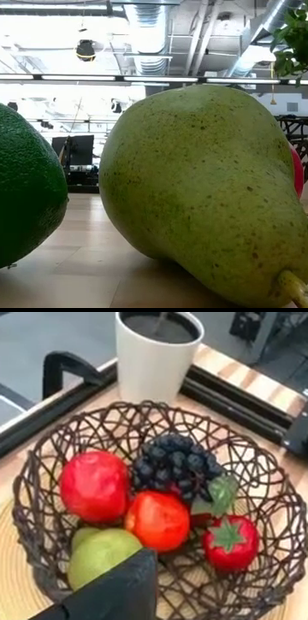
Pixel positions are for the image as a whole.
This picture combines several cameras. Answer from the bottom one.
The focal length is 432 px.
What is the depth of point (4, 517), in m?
0.509
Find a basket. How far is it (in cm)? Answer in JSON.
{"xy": [158, 515], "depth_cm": 47.5}
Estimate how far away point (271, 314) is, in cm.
197.0
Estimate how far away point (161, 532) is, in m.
0.473
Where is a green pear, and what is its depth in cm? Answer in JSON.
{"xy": [102, 554], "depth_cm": 42.0}
